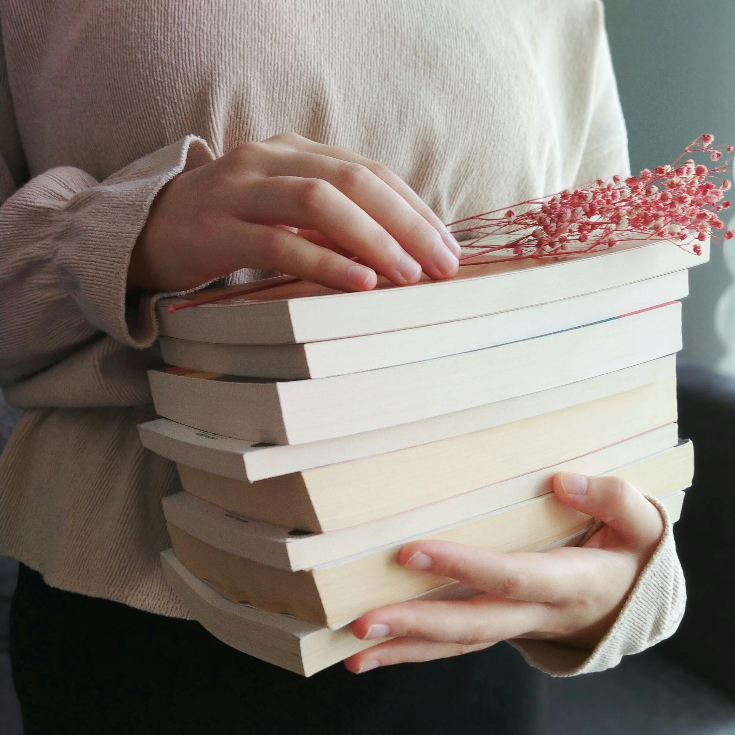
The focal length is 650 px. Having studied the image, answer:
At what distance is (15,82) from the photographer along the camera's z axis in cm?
62

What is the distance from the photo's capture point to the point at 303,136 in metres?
0.58

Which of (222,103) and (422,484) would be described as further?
(222,103)

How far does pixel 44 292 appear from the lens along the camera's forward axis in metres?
0.55

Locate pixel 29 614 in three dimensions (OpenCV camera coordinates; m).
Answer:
(-0.34, 0.25, 0.65)

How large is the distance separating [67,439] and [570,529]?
0.45 meters

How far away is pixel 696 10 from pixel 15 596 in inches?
45.0

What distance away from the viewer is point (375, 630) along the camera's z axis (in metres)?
0.39

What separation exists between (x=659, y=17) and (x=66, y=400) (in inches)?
37.4

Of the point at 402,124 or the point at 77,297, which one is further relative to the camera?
the point at 402,124

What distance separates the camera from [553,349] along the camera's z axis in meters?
0.43

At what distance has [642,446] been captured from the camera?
51cm

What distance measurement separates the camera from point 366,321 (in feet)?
1.14

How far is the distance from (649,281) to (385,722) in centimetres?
48

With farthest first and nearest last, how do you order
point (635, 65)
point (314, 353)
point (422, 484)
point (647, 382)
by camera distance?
point (635, 65)
point (647, 382)
point (422, 484)
point (314, 353)

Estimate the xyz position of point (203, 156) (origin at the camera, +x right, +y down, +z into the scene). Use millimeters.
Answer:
(-126, -163, 499)

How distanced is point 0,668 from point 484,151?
1277 mm

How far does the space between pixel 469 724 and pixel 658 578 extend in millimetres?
307

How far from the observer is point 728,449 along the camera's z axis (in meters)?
1.06

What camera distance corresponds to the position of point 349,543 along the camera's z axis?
0.38 m

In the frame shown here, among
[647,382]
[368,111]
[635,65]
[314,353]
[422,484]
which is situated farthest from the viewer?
[635,65]

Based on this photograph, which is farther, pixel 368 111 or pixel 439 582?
pixel 368 111

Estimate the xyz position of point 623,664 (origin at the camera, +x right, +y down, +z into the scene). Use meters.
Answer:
(0.46, 0.53, 1.15)
